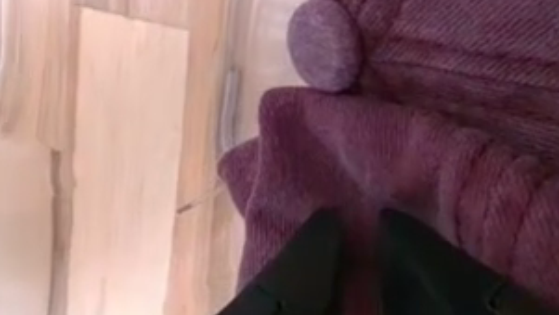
the surface at (138, 286) vs the surface at (431, 132) farther = The surface at (138, 286).
the surface at (437, 19) depth estimate = 11.6 centimeters.
the surface at (136, 126) depth from viewpoint = 18.7 centimeters.
